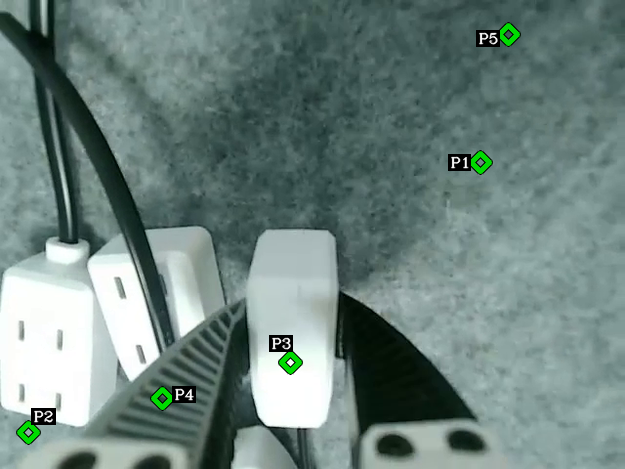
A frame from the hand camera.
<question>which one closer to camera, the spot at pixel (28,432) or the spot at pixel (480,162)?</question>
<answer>spot at pixel (480,162)</answer>
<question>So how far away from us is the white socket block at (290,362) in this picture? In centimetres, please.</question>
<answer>11.2</answer>
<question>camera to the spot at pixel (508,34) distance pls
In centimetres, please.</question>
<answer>10.8</answer>
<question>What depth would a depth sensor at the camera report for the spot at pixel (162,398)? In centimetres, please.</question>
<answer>8.6</answer>
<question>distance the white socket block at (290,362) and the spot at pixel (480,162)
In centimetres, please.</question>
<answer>7.3</answer>
